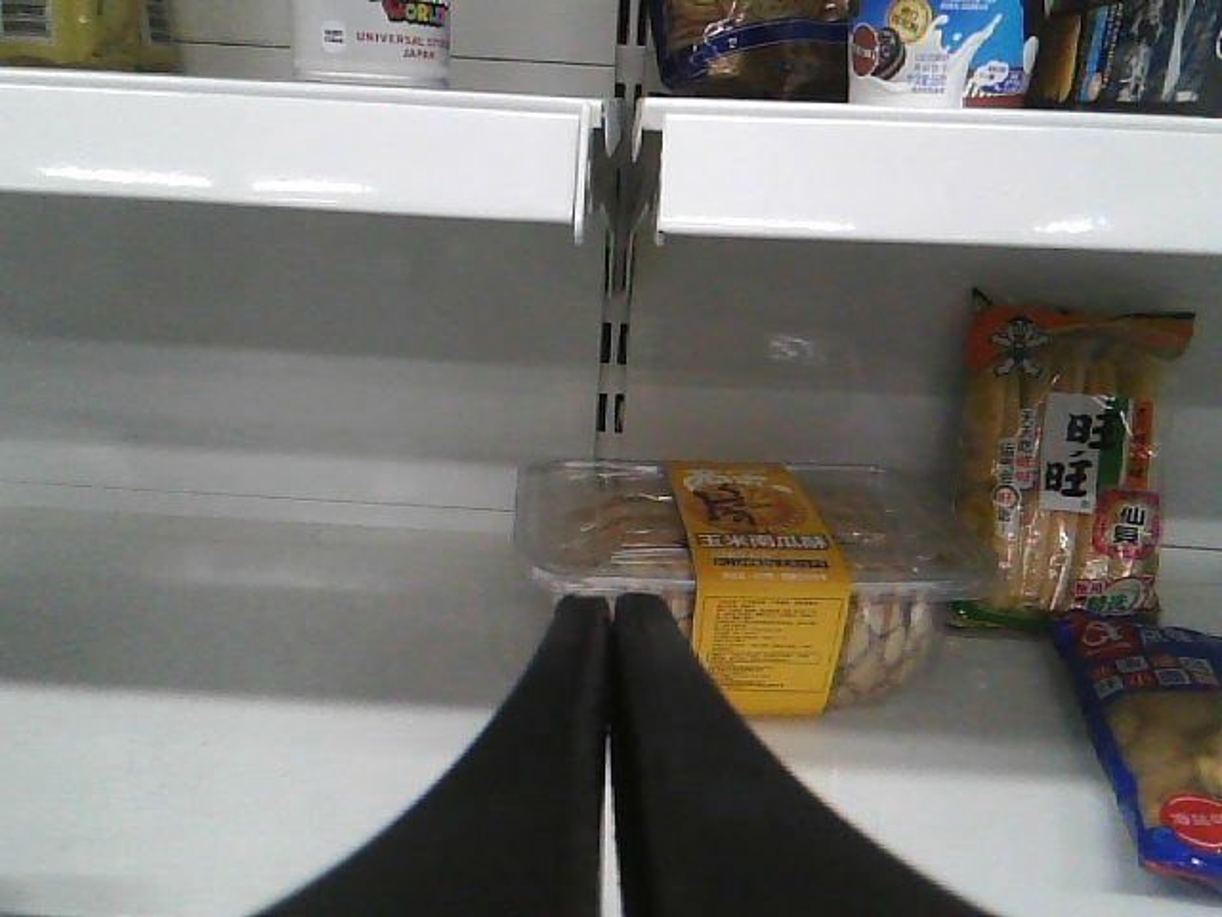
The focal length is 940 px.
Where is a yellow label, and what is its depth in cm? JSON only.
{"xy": [755, 575], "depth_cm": 43.6}
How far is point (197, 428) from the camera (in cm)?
65.4
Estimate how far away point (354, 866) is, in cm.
6.4
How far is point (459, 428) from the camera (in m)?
0.65
